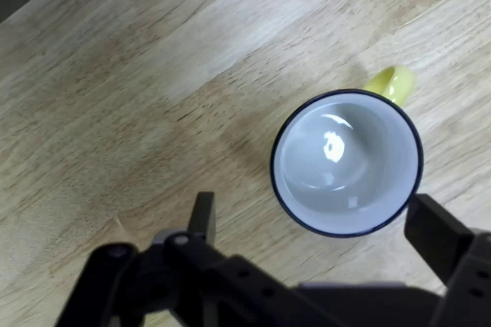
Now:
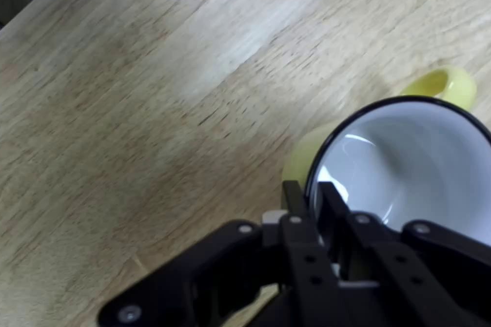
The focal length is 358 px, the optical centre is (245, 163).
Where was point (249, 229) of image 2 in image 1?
on the gripper
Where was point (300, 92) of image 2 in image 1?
[263, 105]
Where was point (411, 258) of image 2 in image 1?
on the gripper
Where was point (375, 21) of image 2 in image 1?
[332, 55]
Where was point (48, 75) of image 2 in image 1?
[53, 60]
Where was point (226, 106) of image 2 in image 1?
[201, 109]
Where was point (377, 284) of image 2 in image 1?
on the gripper
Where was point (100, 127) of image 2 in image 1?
[95, 111]
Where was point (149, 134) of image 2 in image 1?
[136, 122]
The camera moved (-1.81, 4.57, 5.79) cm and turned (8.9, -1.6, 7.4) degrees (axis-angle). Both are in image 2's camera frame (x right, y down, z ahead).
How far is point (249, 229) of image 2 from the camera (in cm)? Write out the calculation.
Match in image 1: it moves with the camera, so can't triangulate
Depth by eye: about 12.0 cm
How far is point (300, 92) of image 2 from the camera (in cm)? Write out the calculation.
Match in image 1: (263, 105)
Lens distortion: small
Corrected for the turn = (263, 105) rotated by (-8.9, 1.6, -7.4) degrees = (269, 158)
Shift in y = 158 - 92 = 66 px
Pixels from centre = 158 - 163 = -5 px
Depth = (focal length * move down - pixels from centre * move ahead) / shift = (358 * 4.57 - (-5) * 5.79) / 66 = (1636.06 - (-28.95)) / 66 = 1665.01 / 66 = 25.2 cm
